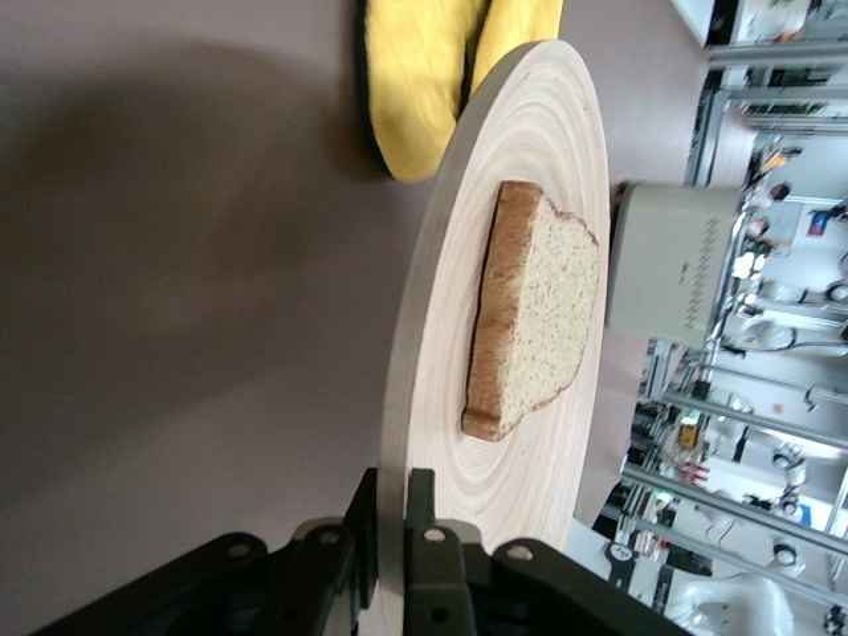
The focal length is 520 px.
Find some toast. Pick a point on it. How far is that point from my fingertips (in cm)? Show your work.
Where the fingertips would meet: at (396, 517), depth ≈ 16.4 cm
Toast: at (537, 312), depth ≈ 24.0 cm
Ahead = object depth - fingertip depth = 24.0 - 16.4 = 7.6 cm
Right of the fingertips ≈ 6.1 cm
Down from the fingertips ≈ -6.8 cm
Distance = √(ahead² + right² + down²) = √(7.6² + 6.1² + (-6.8)²) = 11.9 cm
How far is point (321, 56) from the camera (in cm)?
26.1
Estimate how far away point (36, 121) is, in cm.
16.8
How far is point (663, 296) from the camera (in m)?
0.82
